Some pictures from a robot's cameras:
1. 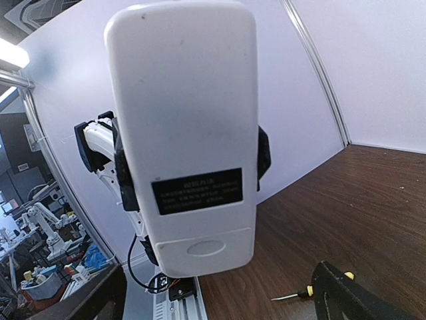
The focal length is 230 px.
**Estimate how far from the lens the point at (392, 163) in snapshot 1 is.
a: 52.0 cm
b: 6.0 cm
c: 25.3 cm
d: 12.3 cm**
a

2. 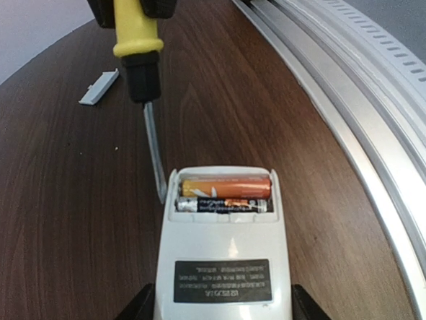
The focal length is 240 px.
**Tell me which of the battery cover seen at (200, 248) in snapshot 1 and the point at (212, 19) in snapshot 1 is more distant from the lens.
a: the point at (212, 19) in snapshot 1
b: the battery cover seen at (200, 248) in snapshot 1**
b

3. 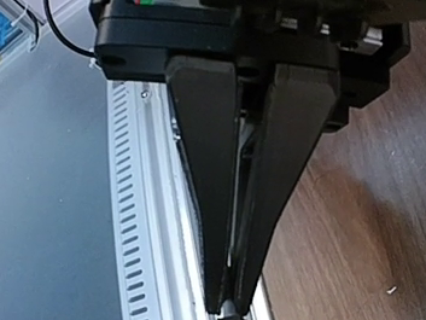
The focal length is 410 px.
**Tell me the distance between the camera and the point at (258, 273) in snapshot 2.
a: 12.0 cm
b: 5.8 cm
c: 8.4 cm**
c

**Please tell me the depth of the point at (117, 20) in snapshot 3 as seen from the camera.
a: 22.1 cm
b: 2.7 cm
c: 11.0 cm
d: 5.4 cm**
c

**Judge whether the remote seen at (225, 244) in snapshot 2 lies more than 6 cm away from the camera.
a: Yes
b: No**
a

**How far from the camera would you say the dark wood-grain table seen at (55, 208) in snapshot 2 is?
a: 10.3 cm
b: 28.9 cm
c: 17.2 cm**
c

